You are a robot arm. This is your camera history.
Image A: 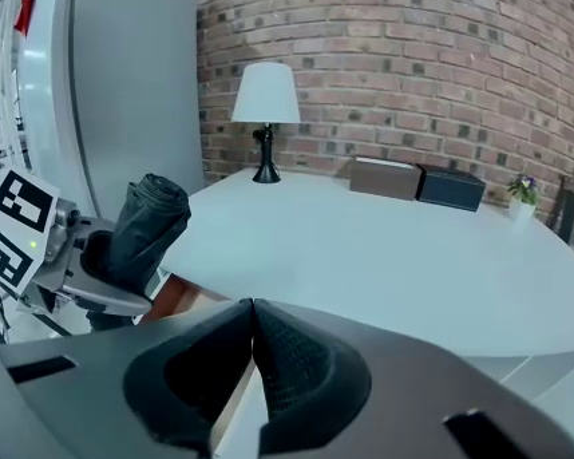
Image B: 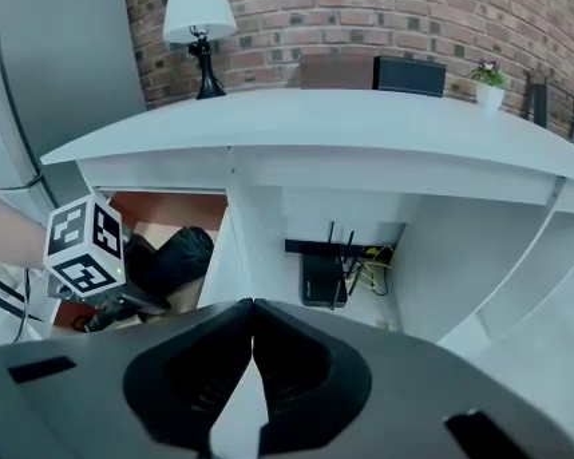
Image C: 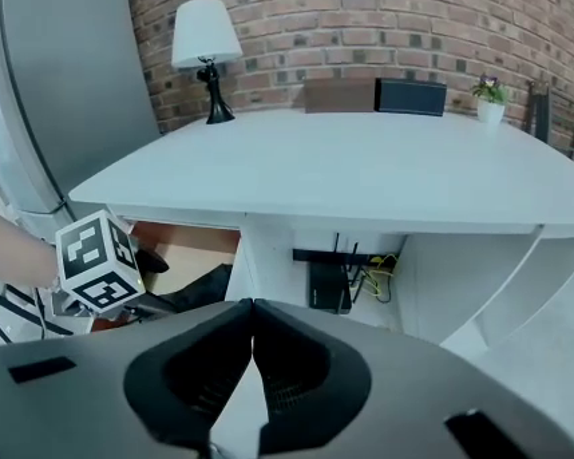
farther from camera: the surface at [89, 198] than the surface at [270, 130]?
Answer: No
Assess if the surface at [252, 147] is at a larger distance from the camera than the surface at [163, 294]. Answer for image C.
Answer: No
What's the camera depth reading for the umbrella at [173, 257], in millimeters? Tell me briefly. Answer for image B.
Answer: Depth: 260mm.
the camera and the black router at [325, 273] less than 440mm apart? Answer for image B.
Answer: No
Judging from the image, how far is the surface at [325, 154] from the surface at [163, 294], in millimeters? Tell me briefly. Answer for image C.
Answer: 434mm
